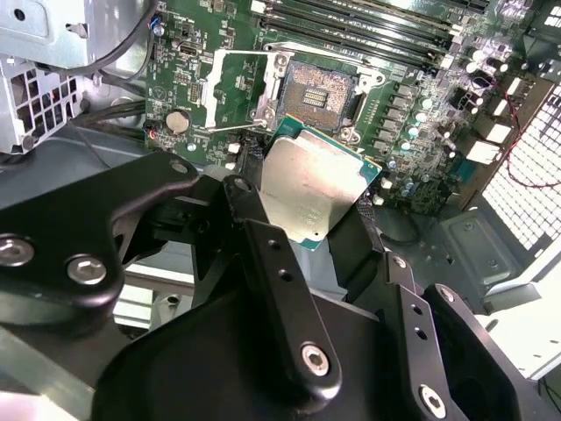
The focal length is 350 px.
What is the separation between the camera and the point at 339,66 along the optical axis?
11.10 inches

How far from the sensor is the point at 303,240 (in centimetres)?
15.7

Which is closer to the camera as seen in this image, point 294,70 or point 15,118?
point 15,118

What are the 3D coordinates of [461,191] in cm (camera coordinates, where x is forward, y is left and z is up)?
(33.0, -17.4, 1.6)

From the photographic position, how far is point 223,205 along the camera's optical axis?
106 mm

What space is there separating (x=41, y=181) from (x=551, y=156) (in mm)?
381

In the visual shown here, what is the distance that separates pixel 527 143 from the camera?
0.269 m

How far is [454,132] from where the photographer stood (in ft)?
1.025

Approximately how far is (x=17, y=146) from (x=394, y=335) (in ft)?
0.938

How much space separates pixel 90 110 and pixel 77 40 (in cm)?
14.0

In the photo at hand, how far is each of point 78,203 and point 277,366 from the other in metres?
0.055

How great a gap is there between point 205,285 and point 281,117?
0.751ft

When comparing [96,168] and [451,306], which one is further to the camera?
[96,168]

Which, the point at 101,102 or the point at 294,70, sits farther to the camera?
the point at 101,102

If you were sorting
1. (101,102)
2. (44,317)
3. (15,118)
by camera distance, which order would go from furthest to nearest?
(101,102) → (15,118) → (44,317)

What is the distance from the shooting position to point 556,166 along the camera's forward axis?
0.791 feet

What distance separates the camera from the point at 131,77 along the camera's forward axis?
0.293 meters

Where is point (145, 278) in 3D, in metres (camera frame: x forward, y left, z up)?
(0.219, 0.085, -0.044)

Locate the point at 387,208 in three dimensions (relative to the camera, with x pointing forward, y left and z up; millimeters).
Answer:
(362, -113, 0)

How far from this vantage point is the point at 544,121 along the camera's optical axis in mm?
257

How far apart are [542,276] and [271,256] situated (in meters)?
0.230

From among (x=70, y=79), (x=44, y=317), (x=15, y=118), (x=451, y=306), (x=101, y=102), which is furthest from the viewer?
(x=101, y=102)

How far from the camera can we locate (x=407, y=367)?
0.072m
